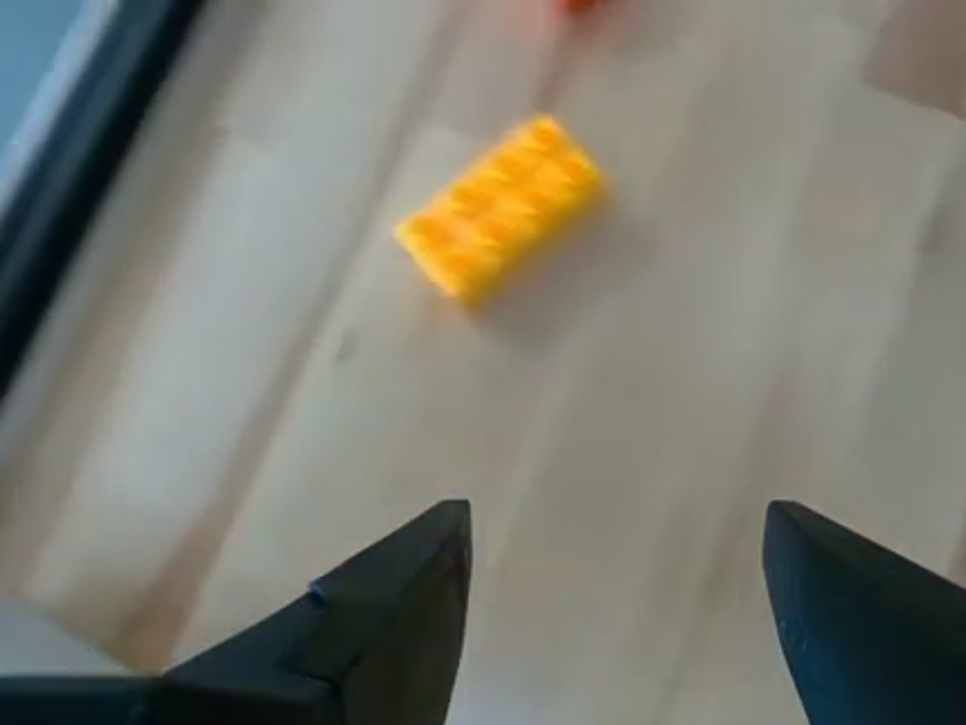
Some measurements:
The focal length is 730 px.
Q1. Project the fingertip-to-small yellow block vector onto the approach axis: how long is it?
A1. About 152 mm.

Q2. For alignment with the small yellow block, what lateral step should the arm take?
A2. Left 22 mm.

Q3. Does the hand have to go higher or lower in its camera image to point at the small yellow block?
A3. Up.

